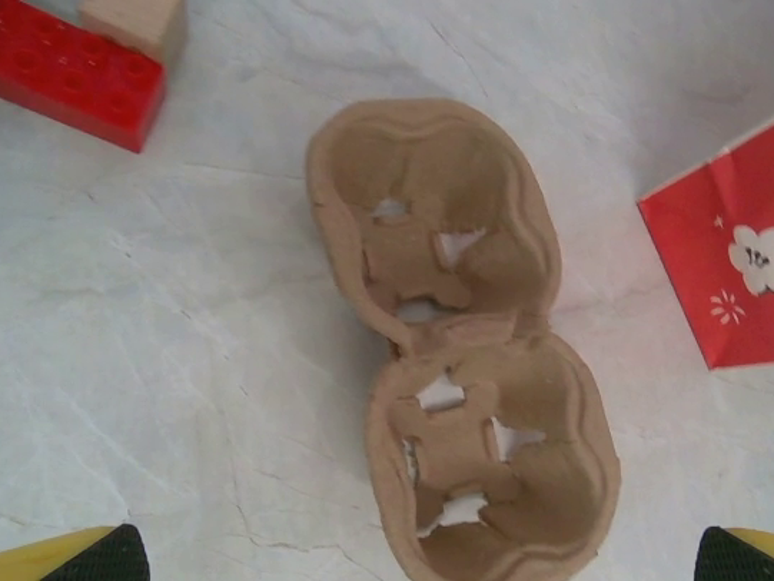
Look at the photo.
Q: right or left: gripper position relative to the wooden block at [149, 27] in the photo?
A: right
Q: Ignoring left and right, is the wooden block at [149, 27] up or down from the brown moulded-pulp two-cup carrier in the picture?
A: up
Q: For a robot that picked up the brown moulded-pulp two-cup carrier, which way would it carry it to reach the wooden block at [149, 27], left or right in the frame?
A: left
